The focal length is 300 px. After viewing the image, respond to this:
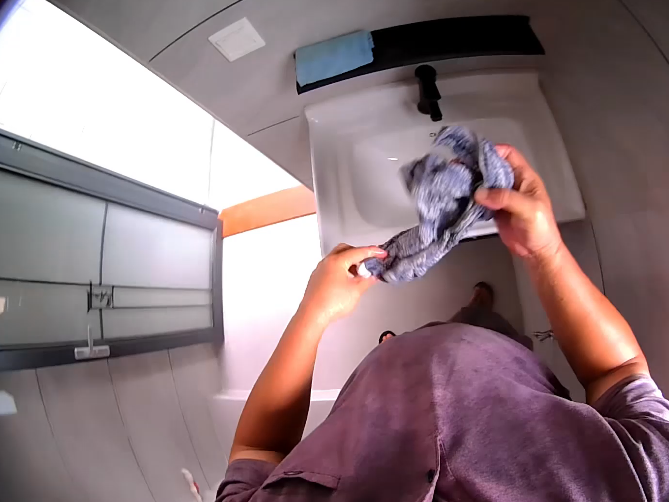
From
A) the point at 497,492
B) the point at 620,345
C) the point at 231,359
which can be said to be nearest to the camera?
the point at 497,492

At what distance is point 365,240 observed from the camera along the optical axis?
0.665 metres

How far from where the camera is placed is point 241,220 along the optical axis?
5.799 ft

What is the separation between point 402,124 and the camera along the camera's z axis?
681 millimetres

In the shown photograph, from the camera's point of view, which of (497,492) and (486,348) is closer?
(497,492)

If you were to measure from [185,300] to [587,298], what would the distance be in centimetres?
156.0

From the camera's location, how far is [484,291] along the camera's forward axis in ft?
3.908

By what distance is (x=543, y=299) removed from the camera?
303 millimetres

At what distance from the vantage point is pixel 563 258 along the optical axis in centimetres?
27.4

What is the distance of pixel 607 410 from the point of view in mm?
158

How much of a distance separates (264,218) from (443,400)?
1676mm

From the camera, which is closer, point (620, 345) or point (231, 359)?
point (620, 345)

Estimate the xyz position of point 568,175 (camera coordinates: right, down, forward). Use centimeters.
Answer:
(51.7, -18.6, 50.5)

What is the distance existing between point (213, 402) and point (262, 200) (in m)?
1.236

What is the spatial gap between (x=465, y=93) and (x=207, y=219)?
1450 millimetres

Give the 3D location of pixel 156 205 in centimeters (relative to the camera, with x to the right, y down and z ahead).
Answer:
(-84.9, -22.3, 121.7)

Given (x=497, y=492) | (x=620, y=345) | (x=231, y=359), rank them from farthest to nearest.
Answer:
(x=231, y=359) > (x=620, y=345) > (x=497, y=492)

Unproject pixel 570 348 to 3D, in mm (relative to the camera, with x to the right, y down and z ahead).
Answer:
(297, 122, 277)

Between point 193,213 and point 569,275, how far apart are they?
1.626 m

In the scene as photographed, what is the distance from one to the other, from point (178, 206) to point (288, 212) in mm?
674

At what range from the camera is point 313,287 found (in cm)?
40.4

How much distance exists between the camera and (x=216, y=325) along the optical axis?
159.2cm
